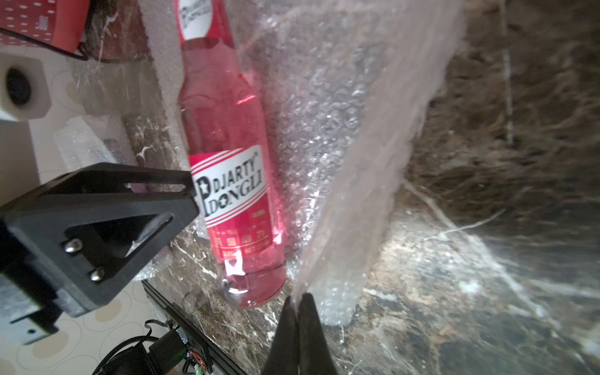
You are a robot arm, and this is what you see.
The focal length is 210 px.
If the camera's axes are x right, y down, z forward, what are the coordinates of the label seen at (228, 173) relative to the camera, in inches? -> (-1.7, -0.3, 5.0)
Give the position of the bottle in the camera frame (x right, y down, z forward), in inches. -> (-1.8, -1.8, 4.8)
